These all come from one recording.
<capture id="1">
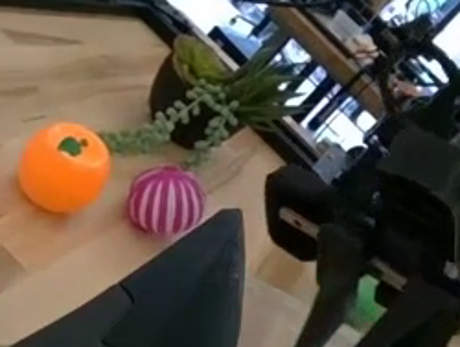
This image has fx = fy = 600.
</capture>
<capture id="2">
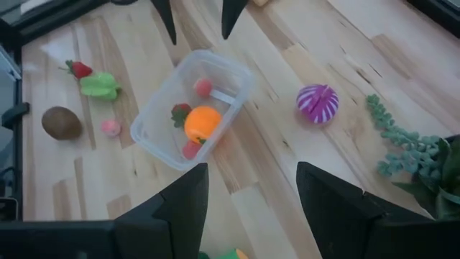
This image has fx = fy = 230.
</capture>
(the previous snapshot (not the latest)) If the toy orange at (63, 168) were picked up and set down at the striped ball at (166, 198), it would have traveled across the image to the right.
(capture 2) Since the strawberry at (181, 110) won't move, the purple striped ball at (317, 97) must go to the left in the image to meet it.
